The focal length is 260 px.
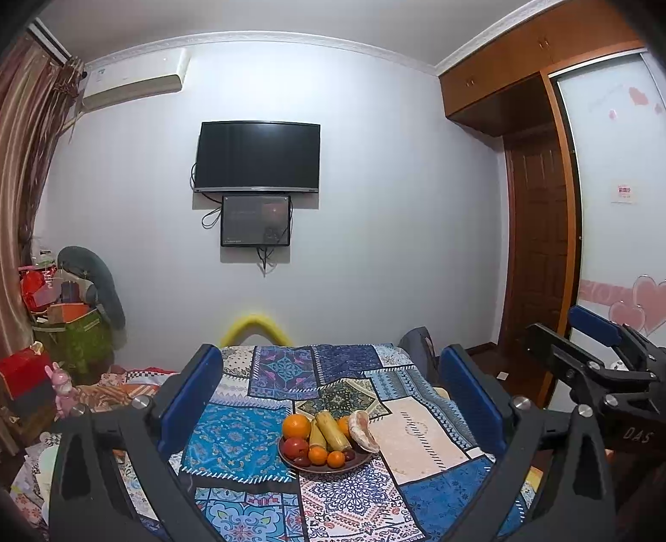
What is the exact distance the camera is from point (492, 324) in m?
2.121

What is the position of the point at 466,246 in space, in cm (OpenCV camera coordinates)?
(106.8, -19.8, 190.0)

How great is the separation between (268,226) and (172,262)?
0.624 m

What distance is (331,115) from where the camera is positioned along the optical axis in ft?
4.916

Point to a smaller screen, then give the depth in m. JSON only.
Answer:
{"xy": [256, 221], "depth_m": 1.388}

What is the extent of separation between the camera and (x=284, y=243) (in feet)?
4.748

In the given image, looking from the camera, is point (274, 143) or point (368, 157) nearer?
point (274, 143)

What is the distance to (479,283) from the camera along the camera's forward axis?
1.993m

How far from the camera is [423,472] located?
1.202ft

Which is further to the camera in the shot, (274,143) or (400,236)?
(400,236)

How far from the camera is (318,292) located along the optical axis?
5.293 ft

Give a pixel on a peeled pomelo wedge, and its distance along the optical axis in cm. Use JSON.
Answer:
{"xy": [360, 430], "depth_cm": 43.7}

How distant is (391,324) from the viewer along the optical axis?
1785 mm

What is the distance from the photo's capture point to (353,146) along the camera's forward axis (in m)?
1.563

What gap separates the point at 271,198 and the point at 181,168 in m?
0.608

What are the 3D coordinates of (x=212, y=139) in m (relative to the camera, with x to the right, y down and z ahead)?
(-0.694, -0.757, 1.264)

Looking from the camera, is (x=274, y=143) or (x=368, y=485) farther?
(x=274, y=143)

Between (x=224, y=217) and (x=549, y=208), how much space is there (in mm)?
2290

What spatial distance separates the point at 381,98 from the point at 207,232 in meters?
1.494

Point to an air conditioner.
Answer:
(135, 79)

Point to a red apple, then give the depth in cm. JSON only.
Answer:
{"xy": [295, 448], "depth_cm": 40.1}

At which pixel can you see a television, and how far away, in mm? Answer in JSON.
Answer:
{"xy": [257, 156], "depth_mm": 1350}

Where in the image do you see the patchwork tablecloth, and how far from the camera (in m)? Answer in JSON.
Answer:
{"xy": [242, 440], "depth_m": 0.443}
